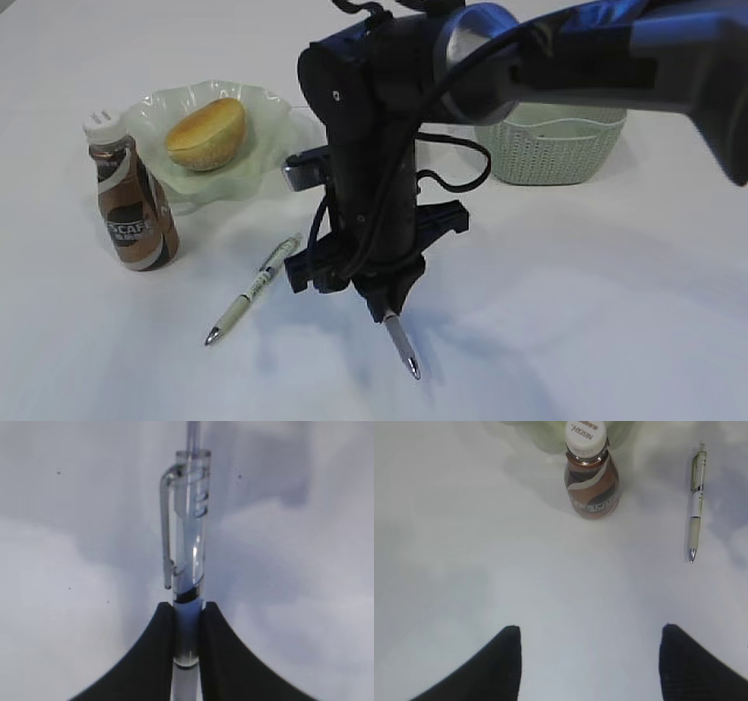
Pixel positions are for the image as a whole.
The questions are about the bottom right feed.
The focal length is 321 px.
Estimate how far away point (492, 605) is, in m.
0.395
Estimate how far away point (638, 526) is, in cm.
39.7
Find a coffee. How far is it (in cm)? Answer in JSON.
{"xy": [590, 483], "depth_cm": 29.9}
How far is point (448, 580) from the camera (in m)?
0.404
